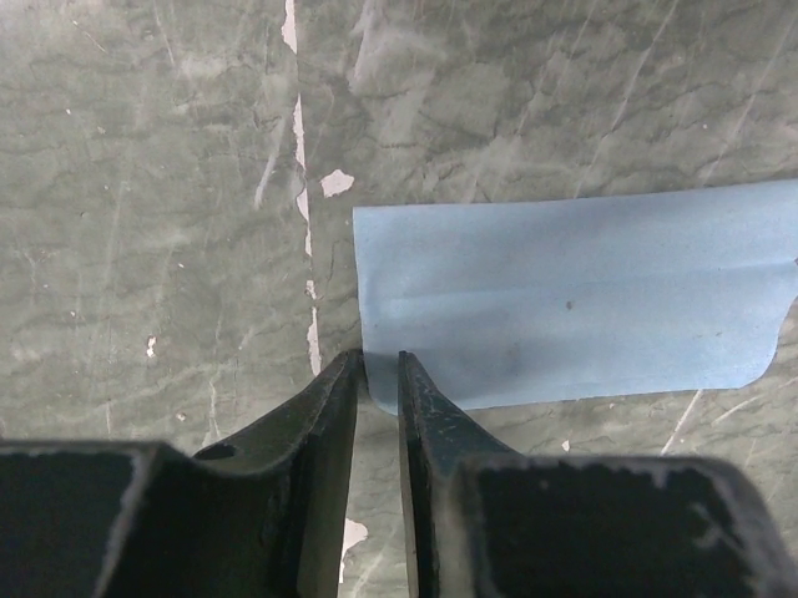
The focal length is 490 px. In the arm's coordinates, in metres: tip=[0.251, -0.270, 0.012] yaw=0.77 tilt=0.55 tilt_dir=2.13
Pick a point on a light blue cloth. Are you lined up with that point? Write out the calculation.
Light blue cloth: at (541, 302)
Going straight down, the gripper lands at: (400, 357)
Offset right in the image: about 0.044 m
Offset up in the image: about 0.017 m
Image right, in the arm's axes = (cos(yaw), sin(yaw)) = (cos(0.77), sin(0.77)) = (0.718, 0.696)
Image up, in the arm's axes = (-sin(yaw), cos(yaw)) = (-0.696, 0.718)
Move = offset right * image right + offset up * image up = 0.044 * (0.718, 0.696) + 0.017 * (-0.696, 0.718) = (0.020, 0.043) m
Target = tip + move = (0.251, -0.270) + (0.020, 0.043) = (0.271, -0.227) m
Length of the move = sqrt(0.020^2 + 0.043^2) = 0.047 m
Lined up (within 0.02 m)? 0.047 >= 0.02, so no
